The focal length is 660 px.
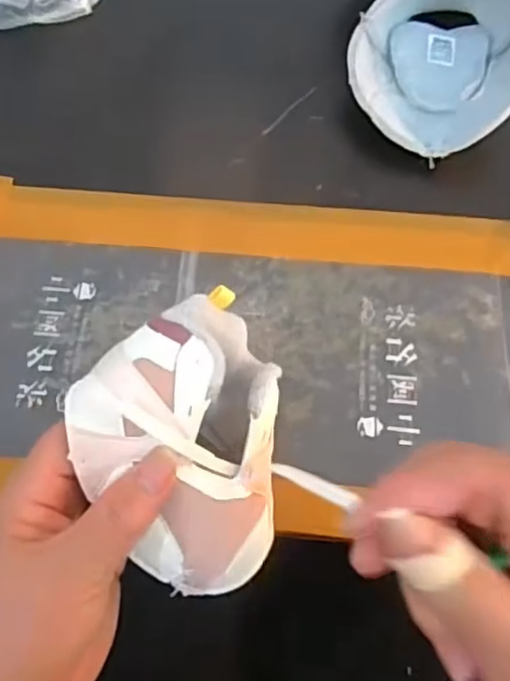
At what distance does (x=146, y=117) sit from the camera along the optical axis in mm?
605

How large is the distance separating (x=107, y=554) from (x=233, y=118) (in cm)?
47.2

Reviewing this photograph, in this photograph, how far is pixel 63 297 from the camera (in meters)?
0.403

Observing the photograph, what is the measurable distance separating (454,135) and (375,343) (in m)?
0.163

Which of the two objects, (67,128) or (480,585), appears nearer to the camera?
(480,585)

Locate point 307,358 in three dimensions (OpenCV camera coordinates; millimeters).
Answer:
(30, 10, 392)

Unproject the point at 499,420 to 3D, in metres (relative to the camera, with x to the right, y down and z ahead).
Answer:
(0.133, 0.044, 0.380)

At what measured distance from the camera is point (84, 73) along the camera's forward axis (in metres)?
0.570

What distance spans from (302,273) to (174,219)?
9.3cm

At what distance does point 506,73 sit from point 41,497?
40.5 centimetres

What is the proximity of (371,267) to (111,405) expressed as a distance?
20.8 centimetres

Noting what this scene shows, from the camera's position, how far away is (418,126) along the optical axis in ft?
1.507

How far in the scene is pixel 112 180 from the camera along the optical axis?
602 mm

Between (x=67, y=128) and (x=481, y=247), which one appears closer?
(x=481, y=247)

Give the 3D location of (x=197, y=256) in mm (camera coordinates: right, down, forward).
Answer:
(-37, -53, 418)

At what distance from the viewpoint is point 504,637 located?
8.16 inches

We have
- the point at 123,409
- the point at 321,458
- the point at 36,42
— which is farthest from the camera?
the point at 36,42

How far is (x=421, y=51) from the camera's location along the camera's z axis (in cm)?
47.7

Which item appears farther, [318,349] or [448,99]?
[448,99]

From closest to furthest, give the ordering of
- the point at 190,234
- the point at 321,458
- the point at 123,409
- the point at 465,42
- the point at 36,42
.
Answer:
the point at 123,409
the point at 321,458
the point at 190,234
the point at 465,42
the point at 36,42

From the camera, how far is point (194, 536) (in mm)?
283

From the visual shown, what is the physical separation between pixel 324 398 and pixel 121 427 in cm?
14.1

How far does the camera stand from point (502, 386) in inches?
15.30
